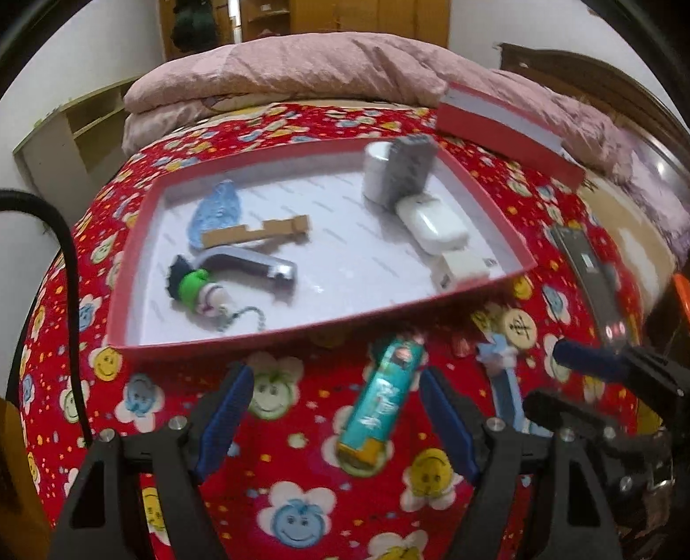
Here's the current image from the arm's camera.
Depth order question: does the spot at pixel (193, 323) come after the spot at pixel (551, 235) going away from the camera? Answer: No
At which pixel can you see a red tray, and how far away, in centimetres? If something is missing from the image, reply "missing". Answer: (267, 340), 13.0cm
What depth would a depth sensor at the camera report for the spot at pixel (321, 423)? (Unit: centimetres) Answer: 12.7cm from the camera.
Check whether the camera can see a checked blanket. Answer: No
